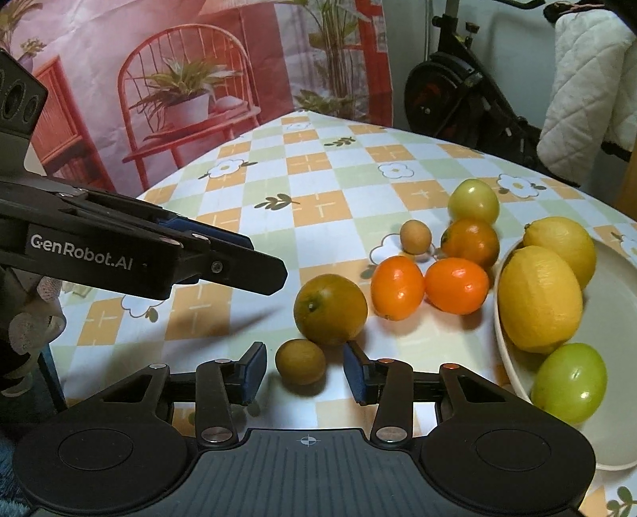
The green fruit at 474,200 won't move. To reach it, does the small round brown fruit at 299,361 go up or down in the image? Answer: up
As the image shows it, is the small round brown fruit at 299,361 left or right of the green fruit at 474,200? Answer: left
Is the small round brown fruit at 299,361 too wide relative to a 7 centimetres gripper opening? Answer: no
